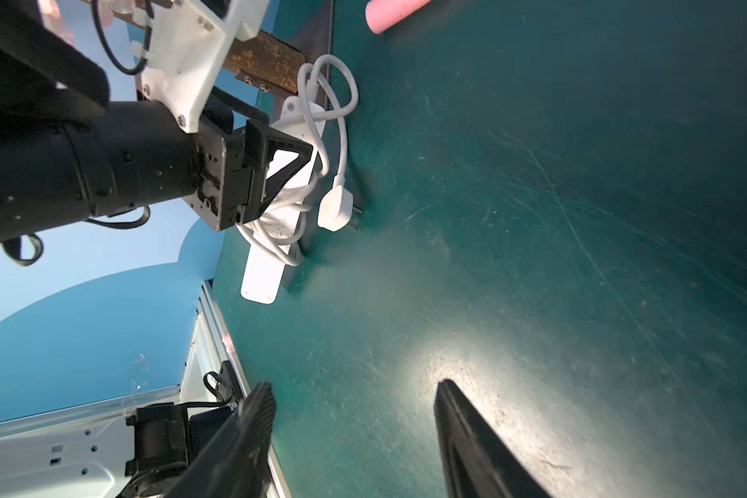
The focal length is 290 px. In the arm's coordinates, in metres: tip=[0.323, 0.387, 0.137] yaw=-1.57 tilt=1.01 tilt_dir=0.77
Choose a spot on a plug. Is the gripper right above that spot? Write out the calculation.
Plug: pixel (334, 212)
Spot straight below the gripper: (498, 357)
Error right in the picture ≈ -0.118 m
Error up in the picture ≈ 0.104 m
Picture right, in the arm's axes = (cos(yaw), sin(yaw)) = (cos(-1.57), sin(-1.57)) = (0.001, -1.000)
Picture up, in the arm's axes = (-sin(yaw), cos(yaw)) = (1.000, 0.001)
Move = error right × picture right + error up × picture up = -0.118 × (0.001, -1.000) + 0.104 × (1.000, 0.001) = (0.104, 0.118) m
New position = tip + move = (0.323, 0.387) + (0.104, 0.118) = (0.427, 0.505) m
Length of the move = √(0.104² + 0.118²) = 0.157 m
Lined up (within 0.02 m)? 0.157 ≥ 0.02, so no
